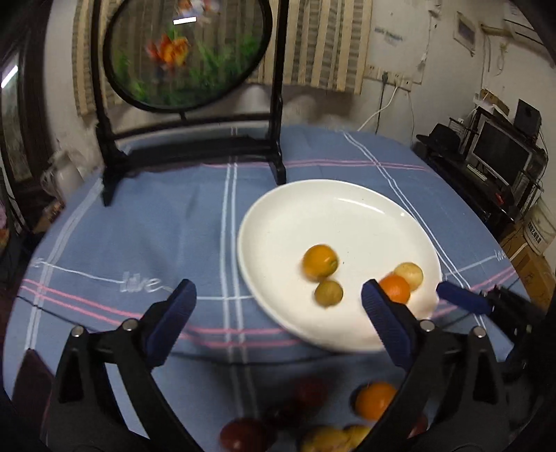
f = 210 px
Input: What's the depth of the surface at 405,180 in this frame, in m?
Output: about 0.394 m
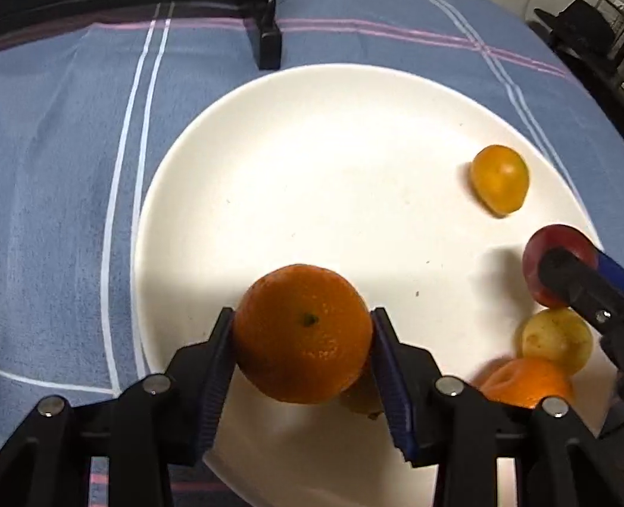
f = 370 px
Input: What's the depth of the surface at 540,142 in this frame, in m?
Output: about 0.256 m
